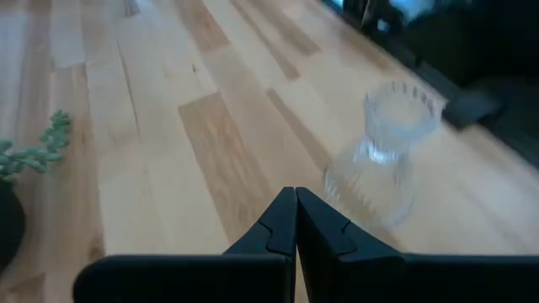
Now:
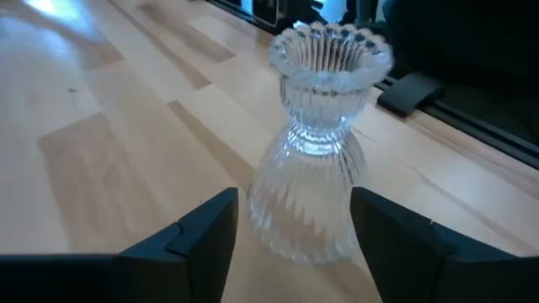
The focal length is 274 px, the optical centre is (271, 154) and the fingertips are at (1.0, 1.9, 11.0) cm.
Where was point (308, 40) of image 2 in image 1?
[390, 95]
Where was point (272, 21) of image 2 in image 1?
[359, 20]
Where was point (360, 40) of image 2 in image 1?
[424, 100]
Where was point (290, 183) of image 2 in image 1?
[358, 177]
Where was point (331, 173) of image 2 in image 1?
[387, 176]
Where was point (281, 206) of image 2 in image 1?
[349, 190]
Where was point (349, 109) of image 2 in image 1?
[408, 145]
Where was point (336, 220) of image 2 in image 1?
[385, 205]
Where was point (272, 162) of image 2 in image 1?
[347, 159]
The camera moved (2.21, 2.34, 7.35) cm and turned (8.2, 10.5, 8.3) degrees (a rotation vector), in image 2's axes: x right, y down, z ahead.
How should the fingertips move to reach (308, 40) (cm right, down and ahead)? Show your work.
Match in image 1: (390, 95)
Lens distortion: small
Corrected for the turn = (390, 95) rotated by (-8.2, -10.5, -8.3) degrees = (326, 125)
Disparity in y = 125 − 40 = 85 px
Pixels from centre = 125 − 154 = -29 px
Depth = (focal length × move down − pixels from centre × move ahead) ÷ disparity = (274 × 2.34 − (-29) × 7.35) ÷ 85 = (641.16 − (-213.15)) ÷ 85 = 854.31 ÷ 85 = 10.1 cm
Right of the camera = (x − centre x) × depth ÷ focal length = (308 − 271) × 10.1 ÷ 274 = 1.4 cm
Down from the camera = (y − centre y) × depth ÷ focal length = (40 − 154) × 10.1 ÷ 274 = -4.2 cm
Offset = (right, down, depth) − fingertips = (1.4, -4.2, 10.1) − (1.0, 1.9, 11.0) = (0.4, -6.1, -0.9) cm
Between the fingers? no
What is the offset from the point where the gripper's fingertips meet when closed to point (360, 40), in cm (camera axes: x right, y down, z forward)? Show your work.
Match in image 1: (424, 100)
Lens distortion: small
Corrected for the turn = (424, 100) rotated by (-8.2, -10.5, -8.3) degrees = (356, 126)
Disparity in y = 126 − 40 = 86 px
Pixels from centre = 126 − 154 = -28 px
Depth = (focal length × move down − pixels from centre × move ahead) ÷ disparity = (274 × 2.34 − (-28) × 7.35) ÷ 86 = (641.16 − (-205.8)) ÷ 86 = 846.96 ÷ 86 = 9.8 cm
Right of the camera = (x − centre x) × depth ÷ focal length = (360 − 271) × 9.8 ÷ 274 = 3.2 cm
Down from the camera = (y − centre y) × depth ÷ focal length = (40 − 154) × 9.8 ÷ 274 = -4.1 cm
Offset = (right, down, depth) − fingertips = (3.2, -4.1, 9.8) − (1.0, 1.9, 11.0) = (2.2, -6.0, -1.2) cm
Between the fingers? no
